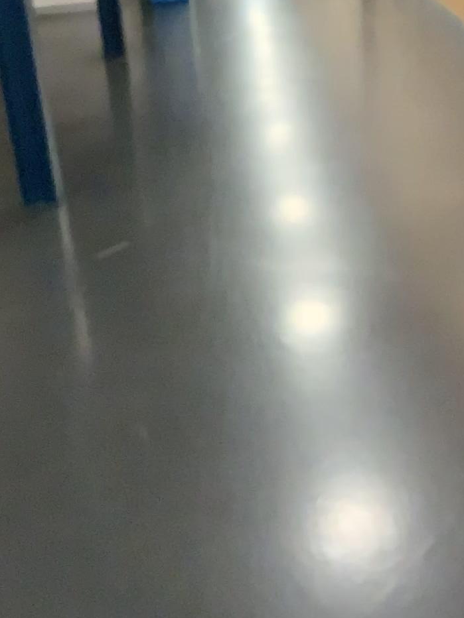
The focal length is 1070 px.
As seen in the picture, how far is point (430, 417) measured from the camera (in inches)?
104

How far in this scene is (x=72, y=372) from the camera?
303 centimetres

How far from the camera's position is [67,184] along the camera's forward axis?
15.2 ft

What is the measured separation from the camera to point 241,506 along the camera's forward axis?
2.39 m

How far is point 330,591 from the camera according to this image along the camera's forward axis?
2105 mm

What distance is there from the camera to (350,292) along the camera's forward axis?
11.0ft

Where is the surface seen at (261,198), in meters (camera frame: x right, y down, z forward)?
(0.12, -0.44, 4.22)

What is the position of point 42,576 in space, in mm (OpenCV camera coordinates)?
(-388, 544, 2221)

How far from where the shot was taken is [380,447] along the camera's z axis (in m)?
2.55

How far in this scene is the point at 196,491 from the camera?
2.45m

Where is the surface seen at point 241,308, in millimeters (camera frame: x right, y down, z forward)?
(28, -4, 3322)

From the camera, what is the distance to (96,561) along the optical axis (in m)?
2.25
